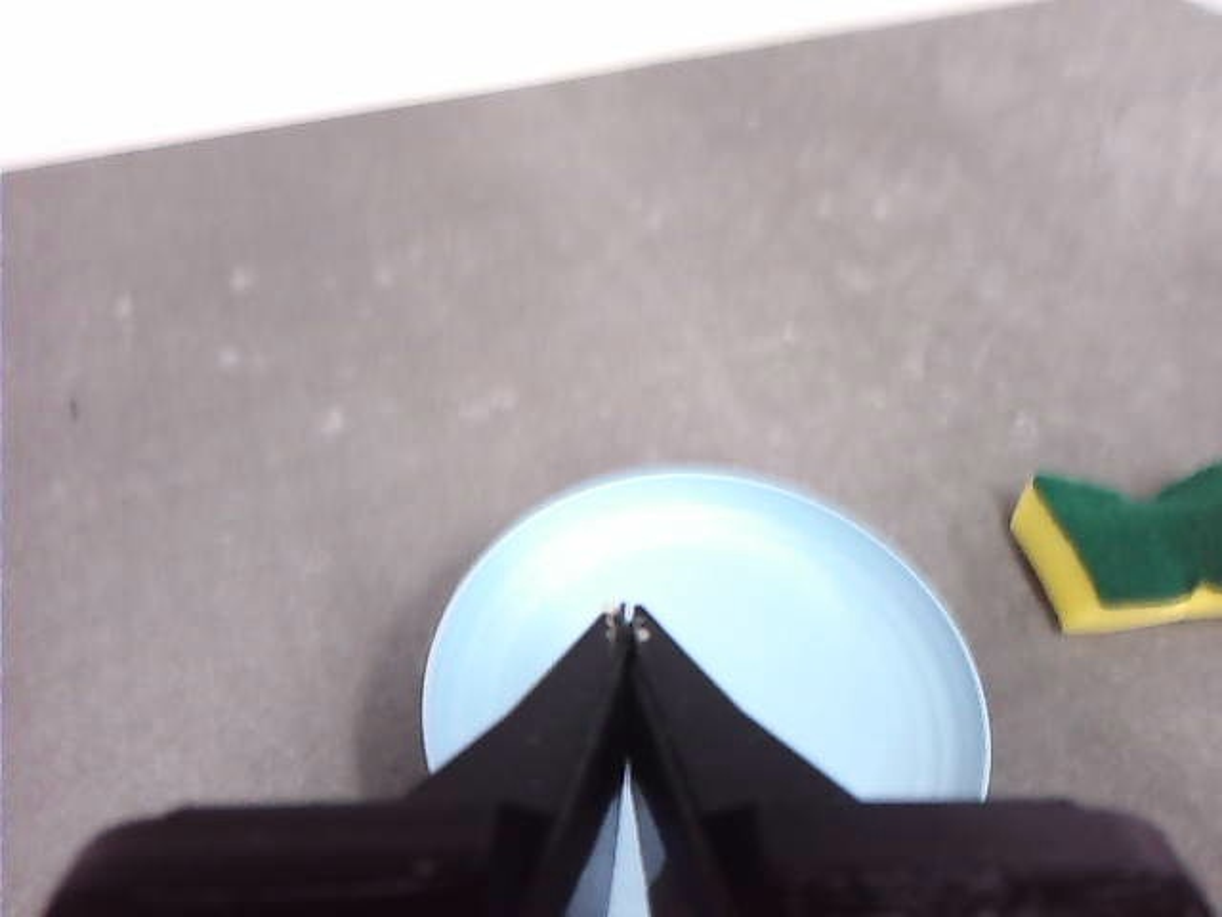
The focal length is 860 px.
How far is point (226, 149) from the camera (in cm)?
63.2
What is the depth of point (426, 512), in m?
0.400
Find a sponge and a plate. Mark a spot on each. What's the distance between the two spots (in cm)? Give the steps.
Sponge: at (1121, 562), depth: about 35.4 cm
Plate: at (799, 612), depth: about 36.2 cm
Offset across the image: about 13.1 cm
Depth offset = 36.2 - 35.4 = 0.8 cm
Distance = sqrt(offset across the image^2 + depth offset^2) = sqrt(13.1^2 + 0.8^2) = 13.1 cm
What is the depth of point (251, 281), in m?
0.520
